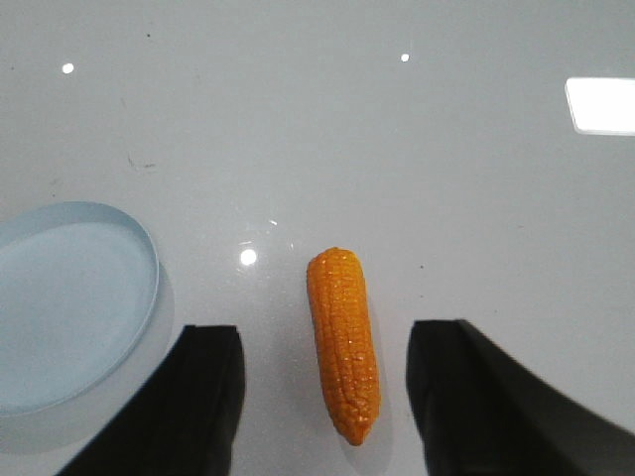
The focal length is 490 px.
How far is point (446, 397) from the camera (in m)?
0.088
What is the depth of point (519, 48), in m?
0.542
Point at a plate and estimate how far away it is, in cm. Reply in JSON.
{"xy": [69, 302], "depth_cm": 40.3}
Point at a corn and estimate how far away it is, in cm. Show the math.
Pixel: (344, 340)
Edge pixels: (331, 248), (359, 446)
Span in pixels = √((359 - 331)² + (446 - 248)²) = 200 px
Physical span ≈ 13.5 cm
Depth = focal length × physical span / span in pixels = 490 × 13.5 / 200 = 33.1 cm
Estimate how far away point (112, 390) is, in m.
0.361
